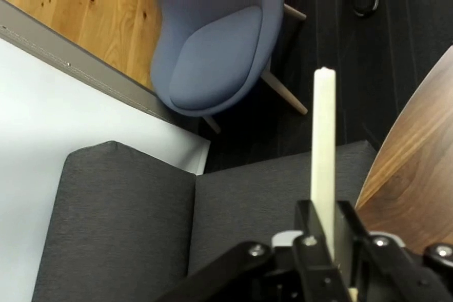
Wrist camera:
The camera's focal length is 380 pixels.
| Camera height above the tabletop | 309 mm |
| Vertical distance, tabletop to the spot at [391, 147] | 0 mm |
